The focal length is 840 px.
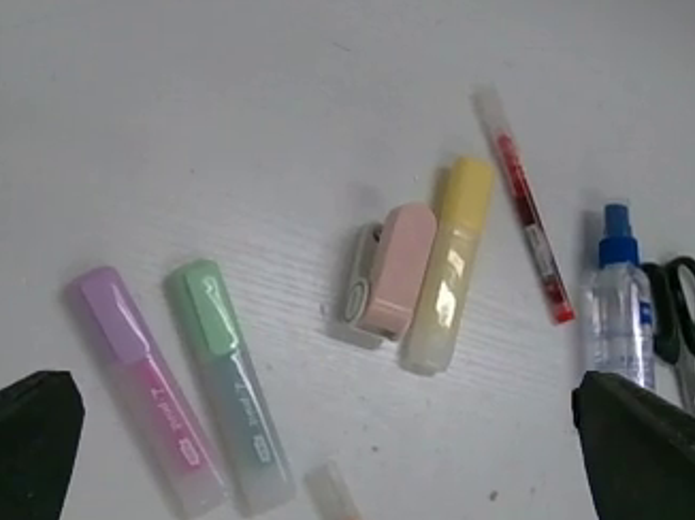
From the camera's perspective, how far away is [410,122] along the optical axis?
46.3cm

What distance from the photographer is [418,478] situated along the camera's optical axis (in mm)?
412

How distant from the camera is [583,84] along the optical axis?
1.706 feet

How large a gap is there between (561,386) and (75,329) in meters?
0.26

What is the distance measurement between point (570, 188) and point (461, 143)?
0.246ft

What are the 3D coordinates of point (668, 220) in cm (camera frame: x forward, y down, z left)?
(51.9, -2.4, -20.1)

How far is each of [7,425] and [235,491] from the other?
0.880 feet

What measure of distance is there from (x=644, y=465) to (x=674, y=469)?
11 millimetres

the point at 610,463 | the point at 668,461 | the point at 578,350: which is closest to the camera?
the point at 668,461

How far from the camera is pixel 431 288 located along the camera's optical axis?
0.43 meters

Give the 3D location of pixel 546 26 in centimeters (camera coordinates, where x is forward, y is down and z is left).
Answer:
(52.0, -14.4, -12.4)

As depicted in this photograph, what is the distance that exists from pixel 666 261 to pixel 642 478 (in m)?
0.42

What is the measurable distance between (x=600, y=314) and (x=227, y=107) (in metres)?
0.23

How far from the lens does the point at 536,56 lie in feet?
1.68

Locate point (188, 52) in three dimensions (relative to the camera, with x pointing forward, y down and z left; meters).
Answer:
(0.423, -0.104, 0.079)

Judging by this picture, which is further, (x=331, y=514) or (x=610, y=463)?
(x=331, y=514)

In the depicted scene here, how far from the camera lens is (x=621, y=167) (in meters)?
0.51

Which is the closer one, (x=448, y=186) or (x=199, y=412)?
(x=199, y=412)

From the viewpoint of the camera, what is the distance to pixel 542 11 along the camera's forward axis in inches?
20.53

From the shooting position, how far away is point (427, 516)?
0.41 metres

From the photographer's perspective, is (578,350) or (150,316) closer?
(150,316)

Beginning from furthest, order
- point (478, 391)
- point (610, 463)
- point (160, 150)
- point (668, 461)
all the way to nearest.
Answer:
point (478, 391) > point (160, 150) > point (610, 463) > point (668, 461)

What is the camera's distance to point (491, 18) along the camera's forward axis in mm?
505
